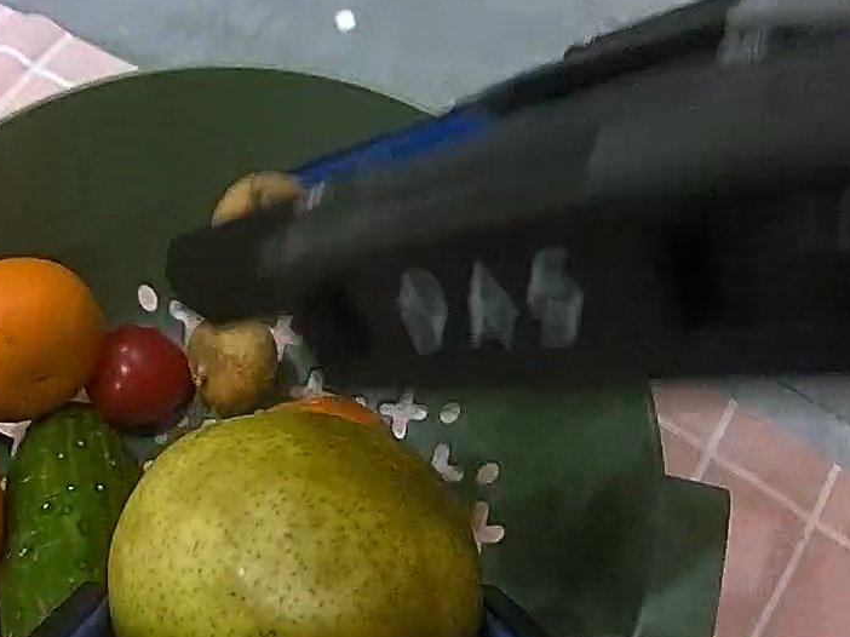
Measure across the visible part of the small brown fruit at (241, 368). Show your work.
Real size ≈ 2.3 cm
Edge pixels: (189, 368), (280, 368)
Size in the image = 280 − 189 = 91 px
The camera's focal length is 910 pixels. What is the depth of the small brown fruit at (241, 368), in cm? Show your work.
Depth = focal length × real size ÷ size in the image = 910 × 2.3 ÷ 91 = 23.0 cm
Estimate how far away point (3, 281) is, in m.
0.201
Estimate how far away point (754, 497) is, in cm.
22.6
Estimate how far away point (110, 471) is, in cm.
20.8
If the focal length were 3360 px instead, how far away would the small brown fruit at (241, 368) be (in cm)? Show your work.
Depth = focal length × real size ÷ size in the image = 3360 × 2.3 ÷ 91 = 84.9 cm
